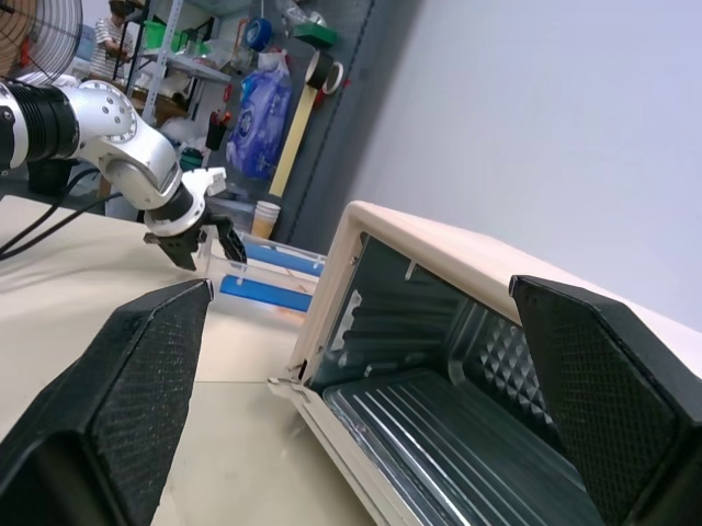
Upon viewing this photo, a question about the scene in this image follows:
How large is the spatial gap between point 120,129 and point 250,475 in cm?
31.3

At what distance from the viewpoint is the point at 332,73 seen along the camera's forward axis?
1081 millimetres

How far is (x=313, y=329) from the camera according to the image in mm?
353

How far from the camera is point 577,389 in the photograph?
0.075 meters

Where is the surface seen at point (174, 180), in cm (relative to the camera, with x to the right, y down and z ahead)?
(-17.1, -8.2, 43.3)

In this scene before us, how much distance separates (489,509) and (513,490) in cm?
3.7

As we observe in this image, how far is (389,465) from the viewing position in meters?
0.307

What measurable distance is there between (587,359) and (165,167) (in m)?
0.421

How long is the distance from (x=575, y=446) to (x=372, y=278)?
28.2cm

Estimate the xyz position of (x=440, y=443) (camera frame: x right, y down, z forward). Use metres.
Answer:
(0.077, 0.147, 0.347)

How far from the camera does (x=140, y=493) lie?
0.066 m

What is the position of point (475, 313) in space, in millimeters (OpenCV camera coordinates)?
(140, 56, 462)

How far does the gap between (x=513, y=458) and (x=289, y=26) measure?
1.186 metres

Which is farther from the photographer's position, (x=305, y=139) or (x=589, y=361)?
(x=305, y=139)

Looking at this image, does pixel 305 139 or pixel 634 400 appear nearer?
pixel 634 400

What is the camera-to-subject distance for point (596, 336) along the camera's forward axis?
0.229ft

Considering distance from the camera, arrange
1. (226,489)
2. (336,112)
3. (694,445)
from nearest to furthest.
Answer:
(694,445), (226,489), (336,112)

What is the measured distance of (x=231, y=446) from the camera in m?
0.322

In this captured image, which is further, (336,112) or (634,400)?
(336,112)

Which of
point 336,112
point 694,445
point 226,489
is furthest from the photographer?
point 336,112

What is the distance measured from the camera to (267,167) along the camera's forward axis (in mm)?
1217

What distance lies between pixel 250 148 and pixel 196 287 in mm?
1164

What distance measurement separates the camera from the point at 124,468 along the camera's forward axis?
0.202 ft
